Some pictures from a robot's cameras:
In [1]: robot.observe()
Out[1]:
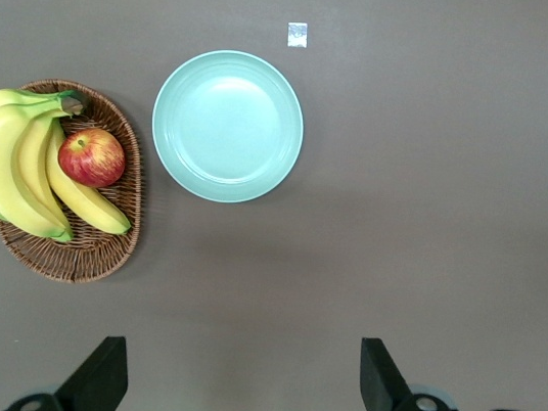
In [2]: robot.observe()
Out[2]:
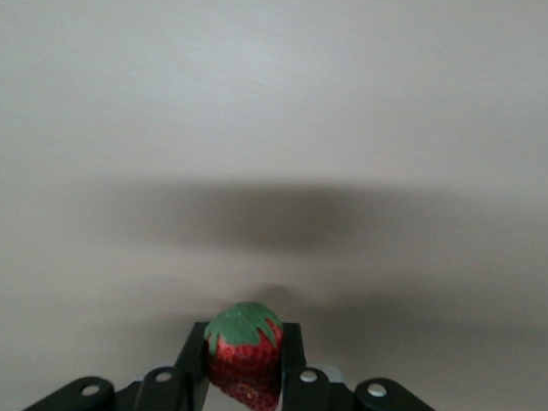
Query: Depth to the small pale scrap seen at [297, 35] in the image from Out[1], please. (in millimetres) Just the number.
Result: 508
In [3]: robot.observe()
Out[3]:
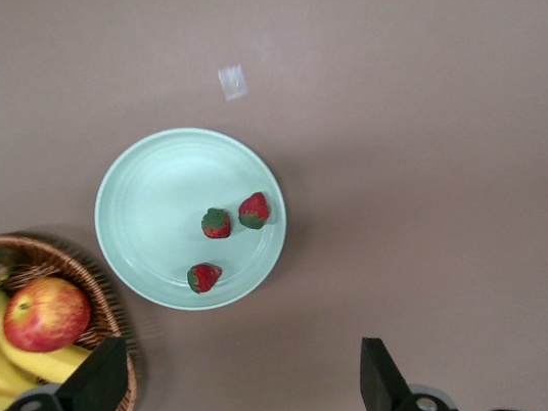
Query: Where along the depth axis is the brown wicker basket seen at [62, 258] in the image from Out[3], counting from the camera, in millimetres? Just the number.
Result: 405
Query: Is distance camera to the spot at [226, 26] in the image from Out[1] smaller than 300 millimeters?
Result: No
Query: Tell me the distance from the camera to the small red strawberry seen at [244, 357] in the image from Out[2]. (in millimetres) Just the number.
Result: 131
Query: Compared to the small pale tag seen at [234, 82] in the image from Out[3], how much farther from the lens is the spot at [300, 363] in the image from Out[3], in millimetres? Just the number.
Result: 84
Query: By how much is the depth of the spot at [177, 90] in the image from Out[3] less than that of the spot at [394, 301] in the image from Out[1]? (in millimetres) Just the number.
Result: 199
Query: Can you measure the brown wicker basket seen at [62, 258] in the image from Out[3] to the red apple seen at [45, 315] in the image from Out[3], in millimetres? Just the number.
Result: 58
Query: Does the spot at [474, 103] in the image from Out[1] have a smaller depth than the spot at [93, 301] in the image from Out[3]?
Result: No
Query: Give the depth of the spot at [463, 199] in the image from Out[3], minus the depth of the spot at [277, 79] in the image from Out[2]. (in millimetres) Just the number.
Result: 278
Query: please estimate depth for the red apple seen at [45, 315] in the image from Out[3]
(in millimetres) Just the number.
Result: 379
